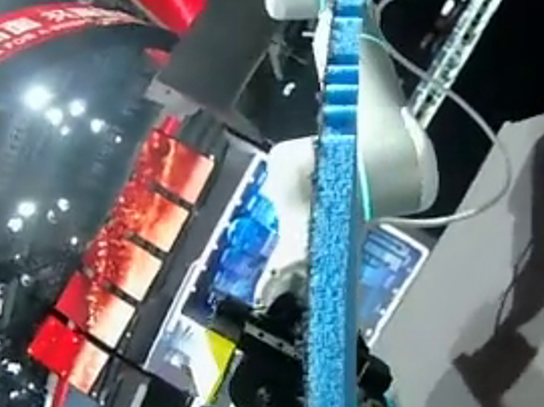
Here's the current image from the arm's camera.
Please determine whether the point at (158,397) is closer to the camera than the point at (200,49). (Y/N)

N.

checking depth order, the point at (436,313) or the point at (454,45) nearer the camera?

It looks like the point at (436,313) is nearer.

Estimate, in the real 3D scene, the distance from the point at (210,39) to the point at (200,49). [m]

Estimated: 0.09 m.

Report the depth value at the point at (200,246). [m]

It's about 5.99 m away.

What's the range from the camera to the point at (480,138) in m?

It's about 2.30 m away.

